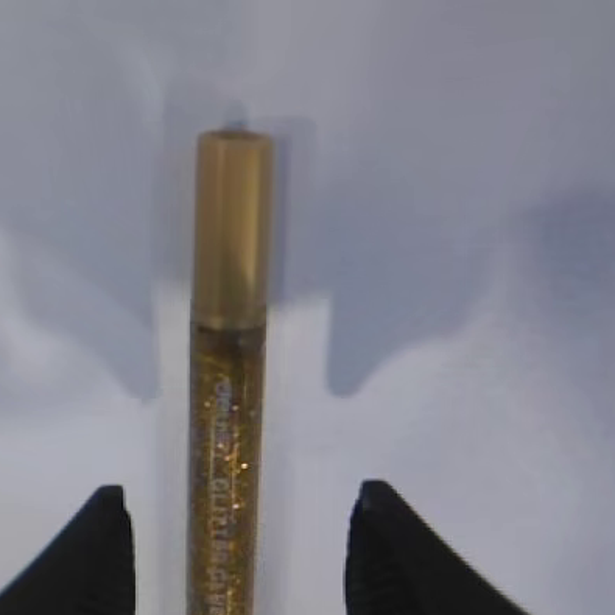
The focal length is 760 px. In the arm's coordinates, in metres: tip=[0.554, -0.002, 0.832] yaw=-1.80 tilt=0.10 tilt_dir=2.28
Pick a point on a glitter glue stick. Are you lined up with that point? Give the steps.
Glitter glue stick: at (228, 422)
Spot straight below the gripper: (242, 418)
Offset right in the image ≈ -0.002 m
Offset up in the image ≈ -0.001 m
Image right, in the arm's axes = (cos(yaw), sin(yaw)) = (cos(-1.80), sin(-1.80)) = (-0.227, -0.974)
Image up, in the arm's axes = (-sin(yaw), cos(yaw)) = (0.974, -0.227)
Move = offset right × image right + offset up × image up = -0.002 × (-0.227, -0.974) + (-0.001) × (0.974, -0.227) = (-0.001, 0.002) m
Target = tip + move = (0.554, -0.002) + (-0.001, 0.002) = (0.553, 0.000) m
Length of the move = √((-0.001)² + 0.002²) = 0.002 m
Lined up (within 0.02 m)? 0.002 < 0.02, so yes
